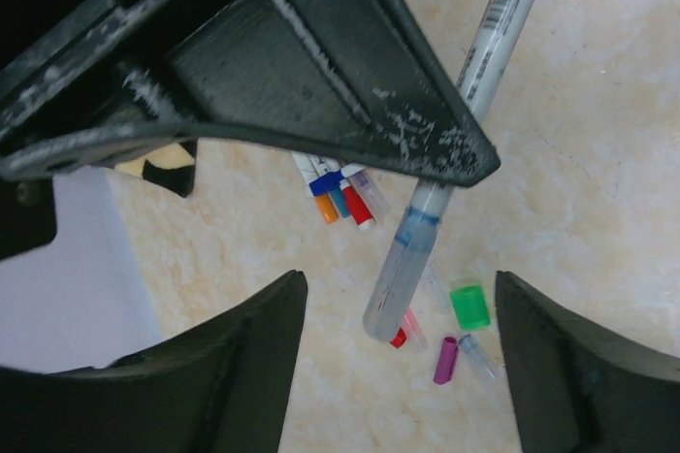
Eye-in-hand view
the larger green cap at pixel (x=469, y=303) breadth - 0.025 meters
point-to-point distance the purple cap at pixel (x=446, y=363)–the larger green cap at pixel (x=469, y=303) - 0.062 meters
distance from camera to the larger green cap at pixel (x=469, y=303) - 0.319 meters
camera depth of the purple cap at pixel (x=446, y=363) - 0.345 meters
